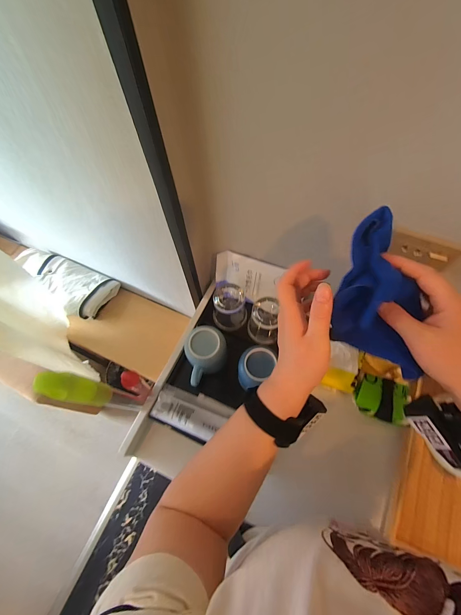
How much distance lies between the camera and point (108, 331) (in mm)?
791

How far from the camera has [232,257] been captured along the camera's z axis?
0.55 metres

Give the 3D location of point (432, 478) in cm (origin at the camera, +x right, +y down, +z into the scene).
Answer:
(37.2, 31.4, 50.1)

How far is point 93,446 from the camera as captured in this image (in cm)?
154.6

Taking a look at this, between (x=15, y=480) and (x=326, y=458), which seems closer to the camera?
(x=326, y=458)

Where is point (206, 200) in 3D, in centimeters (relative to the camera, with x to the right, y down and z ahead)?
(-3.9, -17.5, 44.3)

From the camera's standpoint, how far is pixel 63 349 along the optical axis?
2.533 feet

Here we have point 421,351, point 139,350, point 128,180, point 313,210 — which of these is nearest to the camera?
point 421,351

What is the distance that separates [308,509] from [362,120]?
0.67 meters

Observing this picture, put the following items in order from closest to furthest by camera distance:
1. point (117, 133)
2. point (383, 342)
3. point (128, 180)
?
point (383, 342), point (117, 133), point (128, 180)

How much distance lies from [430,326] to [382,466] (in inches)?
16.90

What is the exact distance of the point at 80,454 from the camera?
1.53 meters

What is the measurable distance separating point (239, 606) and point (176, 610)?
1.89 inches

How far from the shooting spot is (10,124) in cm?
39.7

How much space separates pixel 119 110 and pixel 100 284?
59.2 centimetres

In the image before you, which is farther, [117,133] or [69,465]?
[69,465]

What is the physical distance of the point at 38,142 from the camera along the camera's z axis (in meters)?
0.41

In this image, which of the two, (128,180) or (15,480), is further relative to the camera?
(15,480)

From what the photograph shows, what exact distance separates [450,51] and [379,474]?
2.229 ft

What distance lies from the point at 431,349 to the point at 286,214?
0.35 meters

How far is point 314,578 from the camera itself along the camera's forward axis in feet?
0.60

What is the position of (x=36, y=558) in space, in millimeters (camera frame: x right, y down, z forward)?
(-989, 1279, 1387)

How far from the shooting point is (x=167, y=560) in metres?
0.23
